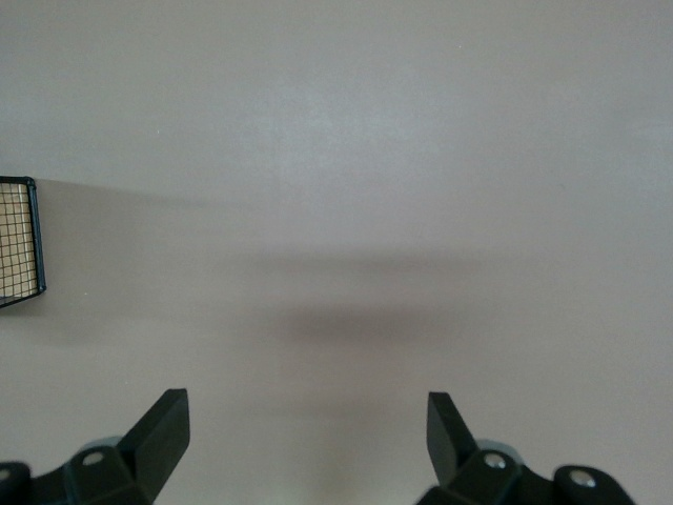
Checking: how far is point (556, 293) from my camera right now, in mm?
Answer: Approximately 551 mm
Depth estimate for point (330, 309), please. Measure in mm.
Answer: Approximately 558 mm
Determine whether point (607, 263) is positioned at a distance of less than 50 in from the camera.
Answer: Yes
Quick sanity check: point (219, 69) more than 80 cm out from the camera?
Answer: No
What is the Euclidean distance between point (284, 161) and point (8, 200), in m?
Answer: Approximately 0.345 m
